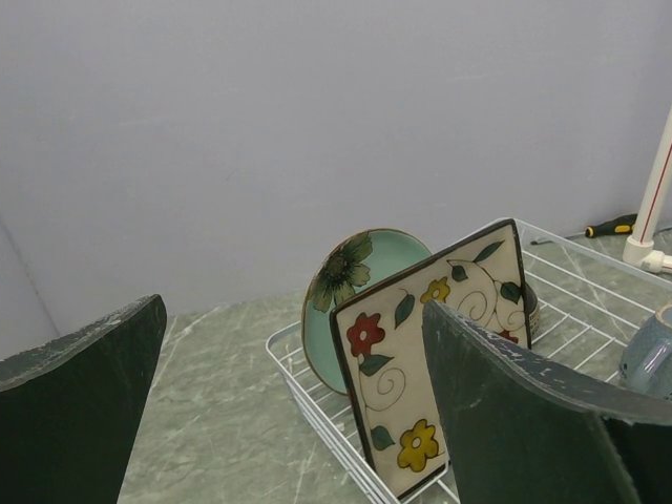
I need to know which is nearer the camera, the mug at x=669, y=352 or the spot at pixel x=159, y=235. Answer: the mug at x=669, y=352
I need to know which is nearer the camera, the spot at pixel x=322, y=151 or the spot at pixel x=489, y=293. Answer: the spot at pixel x=489, y=293
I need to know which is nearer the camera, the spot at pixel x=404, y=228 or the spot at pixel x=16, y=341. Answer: the spot at pixel x=16, y=341
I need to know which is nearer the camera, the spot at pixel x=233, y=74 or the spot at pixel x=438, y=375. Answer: the spot at pixel x=438, y=375
